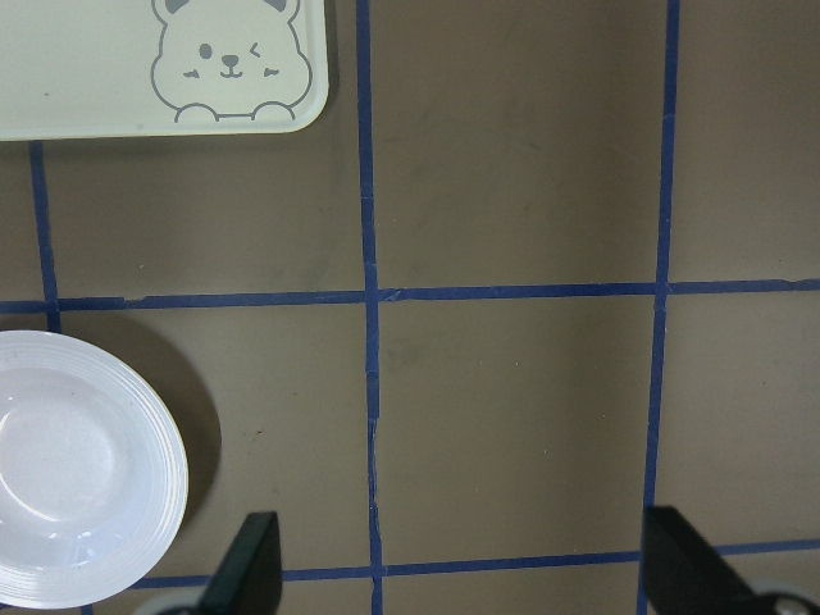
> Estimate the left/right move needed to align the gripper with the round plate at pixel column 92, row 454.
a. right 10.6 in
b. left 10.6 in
b
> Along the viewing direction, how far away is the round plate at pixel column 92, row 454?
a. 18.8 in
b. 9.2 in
a
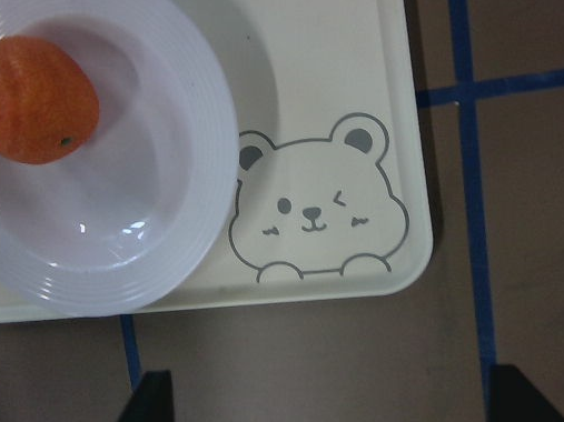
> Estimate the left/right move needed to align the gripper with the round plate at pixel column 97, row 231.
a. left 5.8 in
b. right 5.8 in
a
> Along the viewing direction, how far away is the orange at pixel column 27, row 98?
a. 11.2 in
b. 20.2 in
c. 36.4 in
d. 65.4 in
a
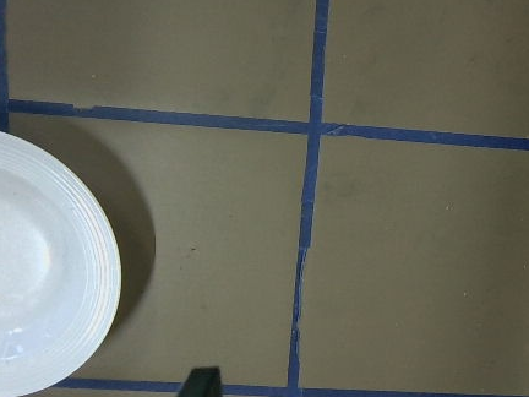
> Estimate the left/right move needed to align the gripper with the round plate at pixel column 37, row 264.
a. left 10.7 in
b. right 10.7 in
a
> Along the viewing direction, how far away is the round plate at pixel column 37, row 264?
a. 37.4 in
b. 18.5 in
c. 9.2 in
b
